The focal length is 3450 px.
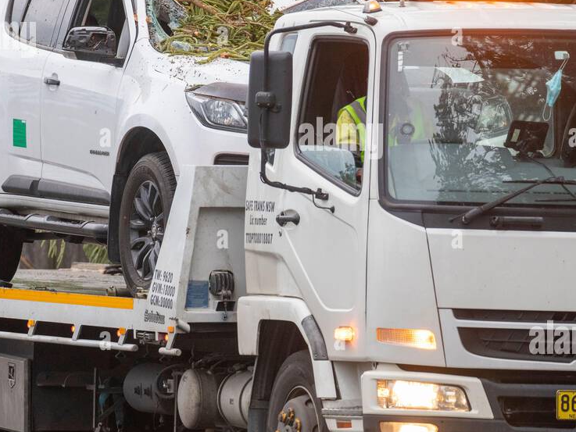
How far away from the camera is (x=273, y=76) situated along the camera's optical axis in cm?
1549

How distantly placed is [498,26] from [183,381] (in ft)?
11.8

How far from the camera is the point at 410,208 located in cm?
1438

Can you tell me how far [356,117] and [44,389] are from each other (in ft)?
18.3

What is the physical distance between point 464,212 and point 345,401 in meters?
1.08

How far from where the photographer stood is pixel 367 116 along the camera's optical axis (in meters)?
15.0

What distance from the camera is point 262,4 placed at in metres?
20.3

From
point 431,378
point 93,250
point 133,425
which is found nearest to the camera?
point 431,378

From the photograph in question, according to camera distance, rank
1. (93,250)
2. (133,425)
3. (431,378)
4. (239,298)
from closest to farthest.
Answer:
1. (431,378)
2. (239,298)
3. (133,425)
4. (93,250)

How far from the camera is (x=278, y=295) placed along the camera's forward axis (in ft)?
53.1

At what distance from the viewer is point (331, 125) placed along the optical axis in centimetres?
1601

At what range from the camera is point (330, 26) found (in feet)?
52.4

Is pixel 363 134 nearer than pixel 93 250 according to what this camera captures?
Yes

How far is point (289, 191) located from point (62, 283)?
614 cm

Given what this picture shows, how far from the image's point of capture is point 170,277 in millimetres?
17125

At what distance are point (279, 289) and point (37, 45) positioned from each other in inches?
207

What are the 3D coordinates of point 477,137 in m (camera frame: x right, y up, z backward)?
(0.81, 0.34, -14.78)

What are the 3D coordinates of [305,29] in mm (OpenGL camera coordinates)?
(85, 883, -16319)

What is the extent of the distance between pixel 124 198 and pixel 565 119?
14.0 ft

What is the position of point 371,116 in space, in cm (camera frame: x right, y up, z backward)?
(36, 43, -1485)

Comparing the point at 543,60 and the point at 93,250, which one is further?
the point at 93,250

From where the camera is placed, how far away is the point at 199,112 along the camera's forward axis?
58.8 ft

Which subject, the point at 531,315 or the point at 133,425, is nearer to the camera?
the point at 531,315
